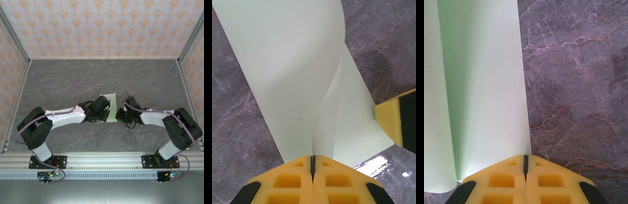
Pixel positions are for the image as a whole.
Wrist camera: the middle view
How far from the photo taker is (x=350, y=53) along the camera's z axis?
156 mm

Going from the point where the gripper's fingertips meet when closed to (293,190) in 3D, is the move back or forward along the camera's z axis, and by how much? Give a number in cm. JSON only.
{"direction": "back", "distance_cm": 3.5}

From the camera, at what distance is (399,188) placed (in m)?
0.15

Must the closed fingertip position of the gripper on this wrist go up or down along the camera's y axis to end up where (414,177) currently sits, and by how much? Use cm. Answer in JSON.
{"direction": "down", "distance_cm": 3.5}

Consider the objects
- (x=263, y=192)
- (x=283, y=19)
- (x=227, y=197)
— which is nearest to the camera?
(x=263, y=192)

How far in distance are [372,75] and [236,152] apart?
13.6 centimetres

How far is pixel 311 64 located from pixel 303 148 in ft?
0.24

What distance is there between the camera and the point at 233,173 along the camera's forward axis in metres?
0.13

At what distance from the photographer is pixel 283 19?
0.15 m

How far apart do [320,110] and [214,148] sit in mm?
91

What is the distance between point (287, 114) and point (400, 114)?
8.6cm

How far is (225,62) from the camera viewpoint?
0.14 m

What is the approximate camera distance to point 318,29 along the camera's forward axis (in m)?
0.15

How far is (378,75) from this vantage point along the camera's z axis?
15.8 centimetres

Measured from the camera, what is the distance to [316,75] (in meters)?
0.15

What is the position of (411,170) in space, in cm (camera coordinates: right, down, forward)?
(8.9, 6.3, 15.4)

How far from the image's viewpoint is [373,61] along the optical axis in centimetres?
15.9

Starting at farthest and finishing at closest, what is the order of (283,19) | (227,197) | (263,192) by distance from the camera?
(283,19) → (227,197) → (263,192)

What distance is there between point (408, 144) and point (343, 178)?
6.8cm

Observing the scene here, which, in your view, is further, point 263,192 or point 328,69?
point 328,69

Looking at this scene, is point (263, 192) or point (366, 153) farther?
point (366, 153)

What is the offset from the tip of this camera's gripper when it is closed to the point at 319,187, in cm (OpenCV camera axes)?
(0.3, -0.4, -3.4)

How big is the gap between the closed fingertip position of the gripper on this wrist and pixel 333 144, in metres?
0.06

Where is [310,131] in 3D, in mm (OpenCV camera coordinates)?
(-3, 26, 143)

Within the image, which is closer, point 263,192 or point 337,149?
point 263,192

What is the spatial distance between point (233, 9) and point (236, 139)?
112 mm

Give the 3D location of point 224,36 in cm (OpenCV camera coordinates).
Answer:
(-7.7, -5.6, 14.0)
